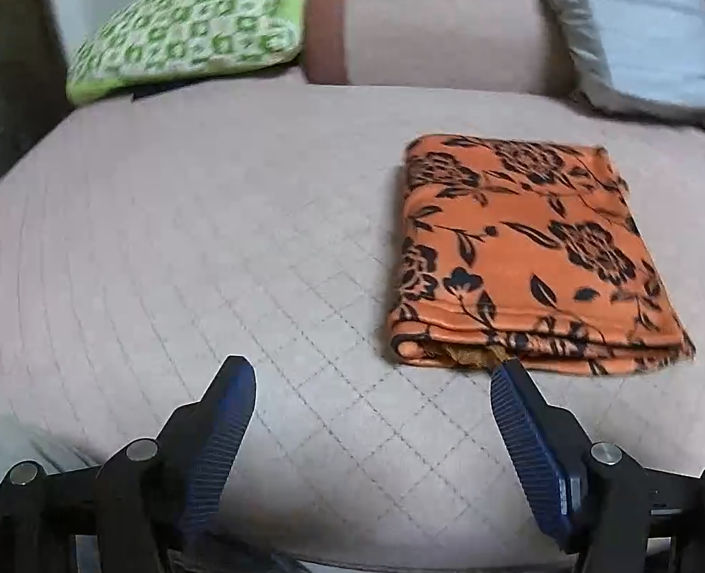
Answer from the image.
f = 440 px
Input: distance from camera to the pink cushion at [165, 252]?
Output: 419 mm
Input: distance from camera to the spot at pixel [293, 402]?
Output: 295 mm
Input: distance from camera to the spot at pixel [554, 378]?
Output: 291 mm
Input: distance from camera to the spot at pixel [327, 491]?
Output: 248 mm
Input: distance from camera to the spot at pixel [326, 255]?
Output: 404 mm
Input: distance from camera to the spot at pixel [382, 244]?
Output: 411 mm
